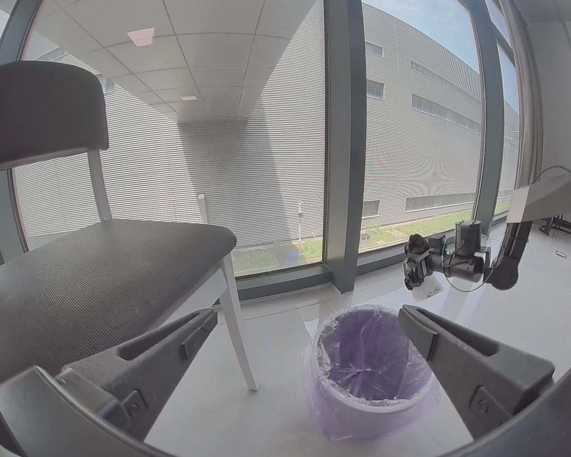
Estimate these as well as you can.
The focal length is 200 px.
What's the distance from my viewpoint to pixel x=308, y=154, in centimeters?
73
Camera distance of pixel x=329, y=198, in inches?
30
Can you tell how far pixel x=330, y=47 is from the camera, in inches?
22
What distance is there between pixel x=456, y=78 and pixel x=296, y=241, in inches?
57
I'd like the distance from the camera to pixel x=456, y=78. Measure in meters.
0.76
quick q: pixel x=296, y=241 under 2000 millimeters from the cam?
yep
